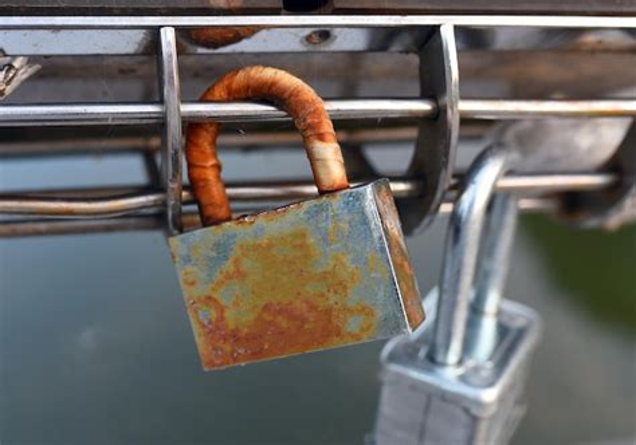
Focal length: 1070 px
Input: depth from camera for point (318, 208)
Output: 24.6 centimetres
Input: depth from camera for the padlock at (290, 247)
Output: 24.9 centimetres
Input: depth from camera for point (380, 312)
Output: 24.8 centimetres
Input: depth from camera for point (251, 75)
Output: 25.1 centimetres
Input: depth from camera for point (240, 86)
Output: 25.2 centimetres
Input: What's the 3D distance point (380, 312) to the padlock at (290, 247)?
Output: 2.6 centimetres
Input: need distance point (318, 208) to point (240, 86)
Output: 3.5 centimetres
